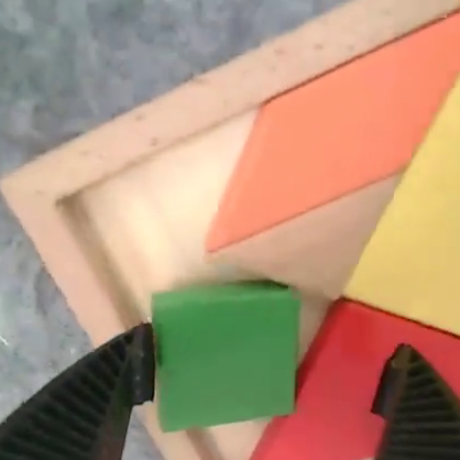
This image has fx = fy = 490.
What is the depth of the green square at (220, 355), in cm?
13.1
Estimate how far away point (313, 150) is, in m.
0.116
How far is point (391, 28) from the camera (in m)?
0.108
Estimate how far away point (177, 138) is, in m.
0.118
